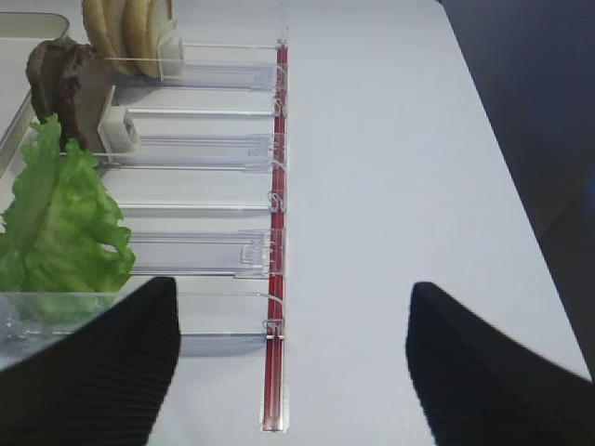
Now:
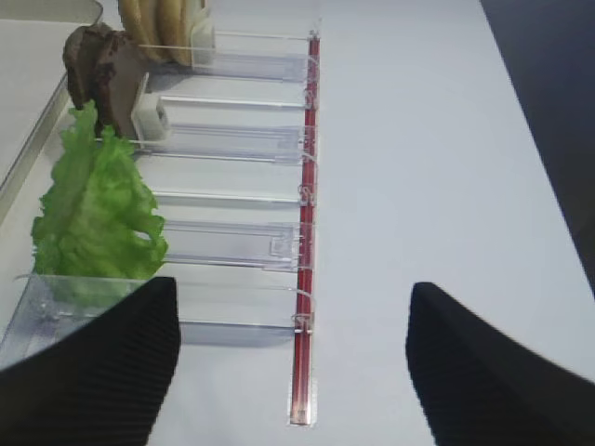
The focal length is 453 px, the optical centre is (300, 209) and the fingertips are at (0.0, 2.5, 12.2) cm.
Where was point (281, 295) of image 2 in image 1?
[252, 302]
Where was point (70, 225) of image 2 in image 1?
[35, 241]
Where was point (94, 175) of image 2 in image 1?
[58, 189]
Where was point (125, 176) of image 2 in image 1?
[89, 188]
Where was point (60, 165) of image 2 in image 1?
[22, 180]
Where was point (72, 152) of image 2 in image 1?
[35, 167]
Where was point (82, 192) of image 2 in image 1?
[47, 207]
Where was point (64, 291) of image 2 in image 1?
[30, 308]
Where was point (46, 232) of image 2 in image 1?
[8, 249]
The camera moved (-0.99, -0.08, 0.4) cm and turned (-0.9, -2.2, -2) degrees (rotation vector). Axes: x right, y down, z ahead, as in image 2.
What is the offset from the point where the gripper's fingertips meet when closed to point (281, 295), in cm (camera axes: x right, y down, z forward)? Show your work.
Match in image 1: (252, 302)
Lens distortion: small
With the camera's turn undone = (252, 302) rotated by (0.9, 2.2, 2) degrees = (267, 293)
Disparity in x = 267 − 281 = -14 px
Pixels from centre = 267 − 300 = -33 px
Depth = (focal length × move right − pixels from centre × move ahead) / disparity = (453 × (-0.99) − (-33) × 0.4) / (-14) = (-448.47 − (-13.2)) / (-14) = -435.27 / (-14) = 31.1 cm
Right of the camera = (x − centre x) × depth / focal length = (281 − 300) × 31.1 / 453 = -1.3 cm
Down from the camera = (y − centre y) × depth / focal length = (295 − 209) × 31.1 / 453 = 5.9 cm
Offset = (right, down, depth) − fingertips = (-1.3, 5.9, 31.1) − (0.0, 2.5, 12.2) = (-1.3, 3.4, 18.9) cm
Between the fingers? no
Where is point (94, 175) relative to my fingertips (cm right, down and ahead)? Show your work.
Match in image 1: (58, 189)
Lens distortion: small
With the camera's turn undone = (58, 189) rotated by (0.9, 2.2, 2) degrees = (81, 174)
Disparity in x = 81 − 94 = -13 px
Pixels from centre = 81 − 300 = -219 px
Depth = (focal length × move right − pixels from centre × move ahead) / disparity = (453 × (-0.99) − (-219) × 0.4) / (-13) = (-448.47 − (-87.6)) / (-13) = -360.87 / (-13) = 27.8 cm
Right of the camera = (x − centre x) × depth / focal length = (94 − 300) × 27.8 / 453 = -12.6 cm
Down from the camera = (y − centre y) × depth / focal length = (175 − 209) × 27.8 / 453 = -2.1 cm
Offset = (right, down, depth) − fingertips = (-12.6, -2.1, 27.8) − (0.0, 2.5, 12.2) = (-12.6, -4.6, 15.6) cm
Between the fingers? no
